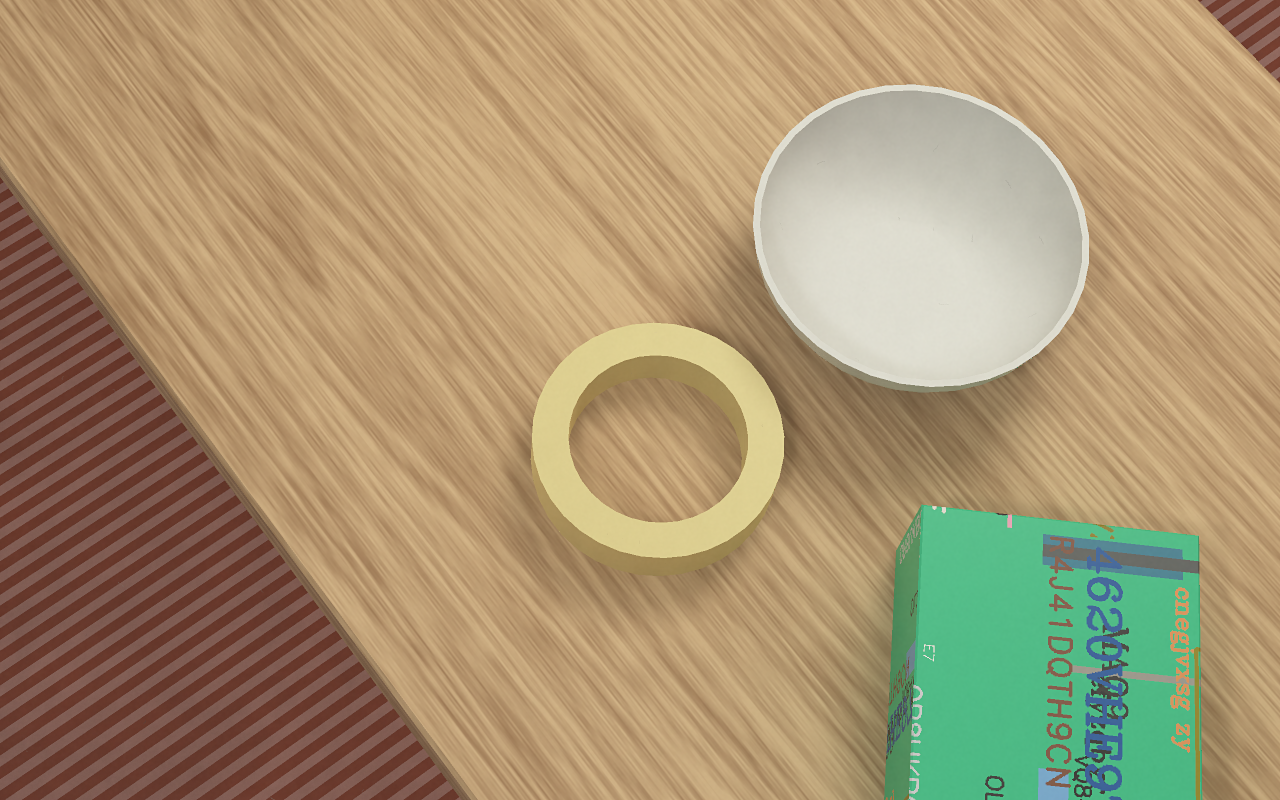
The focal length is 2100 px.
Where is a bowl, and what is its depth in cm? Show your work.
Pixel: (920, 238)
Edge pixels: (755, 244), (1087, 231)
Apparent span = √((1087 - 755)² + (244 - 231)²) = 332 px
Physical span ≈ 14.4 cm
Distance from the camera = focal length · physical span / apparent span = 2100 · 14.4 / 332 = 91.1 cm
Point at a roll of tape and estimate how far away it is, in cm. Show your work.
Pixel: (690, 368)
Edge pixels: (531, 449), (783, 449)
Apparent span = 783 - 531 = 252 px
Physical span ≈ 10.6 cm
Distance from the camera = focal length · physical span / apparent span = 2100 · 10.6 / 252 = 88.3 cm
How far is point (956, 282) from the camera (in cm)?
94.6
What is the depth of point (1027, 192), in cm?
94.0
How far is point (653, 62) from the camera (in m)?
0.985
